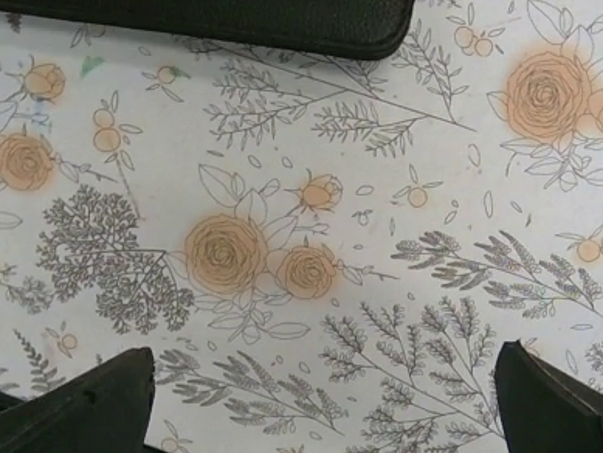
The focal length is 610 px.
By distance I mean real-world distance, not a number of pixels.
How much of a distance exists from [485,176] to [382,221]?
0.178ft

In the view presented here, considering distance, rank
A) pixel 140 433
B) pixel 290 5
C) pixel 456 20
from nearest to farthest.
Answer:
pixel 140 433
pixel 290 5
pixel 456 20

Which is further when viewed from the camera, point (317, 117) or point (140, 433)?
point (317, 117)

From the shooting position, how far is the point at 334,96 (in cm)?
29.4

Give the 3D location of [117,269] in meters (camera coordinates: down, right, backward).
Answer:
(0.021, -0.090, -0.303)

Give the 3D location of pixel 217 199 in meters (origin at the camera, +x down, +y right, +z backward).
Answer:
(-0.013, -0.040, -0.299)

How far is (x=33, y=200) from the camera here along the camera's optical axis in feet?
0.994

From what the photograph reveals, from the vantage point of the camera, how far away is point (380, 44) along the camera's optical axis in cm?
26.6

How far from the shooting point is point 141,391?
138 millimetres

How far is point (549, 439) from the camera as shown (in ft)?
0.356

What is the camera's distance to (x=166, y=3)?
0.271 meters

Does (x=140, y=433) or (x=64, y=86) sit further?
(x=64, y=86)

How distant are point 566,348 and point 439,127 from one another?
12.7cm

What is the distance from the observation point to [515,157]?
29.2 cm

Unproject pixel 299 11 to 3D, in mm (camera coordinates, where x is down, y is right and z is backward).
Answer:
(-90, 0, -268)

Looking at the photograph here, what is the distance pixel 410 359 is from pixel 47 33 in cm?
23.3

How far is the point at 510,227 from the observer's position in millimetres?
294

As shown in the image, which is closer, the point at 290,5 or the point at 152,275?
the point at 290,5

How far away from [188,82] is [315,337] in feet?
0.447

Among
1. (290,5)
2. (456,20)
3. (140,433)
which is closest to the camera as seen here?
(140,433)

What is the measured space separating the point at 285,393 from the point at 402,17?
0.604ft

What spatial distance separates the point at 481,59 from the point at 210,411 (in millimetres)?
217

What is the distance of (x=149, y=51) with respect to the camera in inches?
11.66
